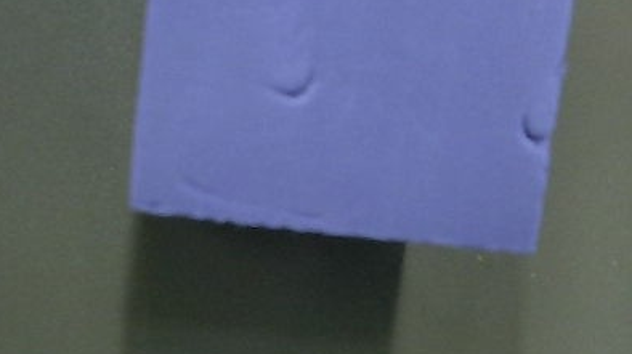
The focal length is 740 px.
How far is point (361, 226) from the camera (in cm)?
10.7
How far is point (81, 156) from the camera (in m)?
0.16
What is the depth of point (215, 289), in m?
0.17
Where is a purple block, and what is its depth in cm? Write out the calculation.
Location: (353, 63)
Opposite edges: (147, 31), (564, 71)
Size in pixels = √((564 − 147)² + (71 − 31)²) = 419 px
Actual size ≈ 6.0 cm
Depth = focal length × actual size / size in pixels = 740 × 6.0 / 419 = 10.6 cm
